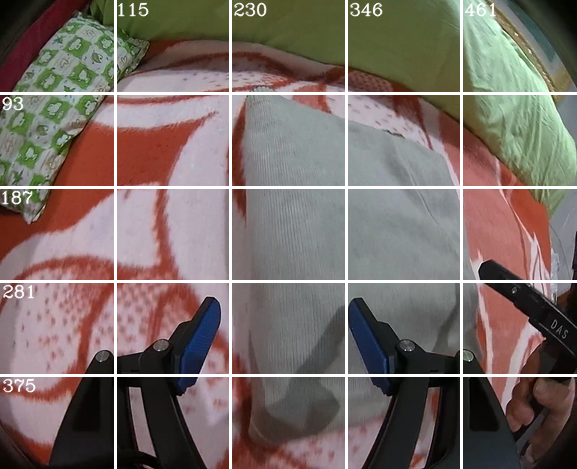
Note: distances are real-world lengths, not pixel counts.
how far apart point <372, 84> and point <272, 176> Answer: roughly 28.9 cm
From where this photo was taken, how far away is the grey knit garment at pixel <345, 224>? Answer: roughly 15.6 cm
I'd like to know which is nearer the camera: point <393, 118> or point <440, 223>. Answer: point <440, 223>
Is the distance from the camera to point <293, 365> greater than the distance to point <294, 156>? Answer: no
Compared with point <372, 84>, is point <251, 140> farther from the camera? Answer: no
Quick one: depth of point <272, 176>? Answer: roughly 16.2 cm
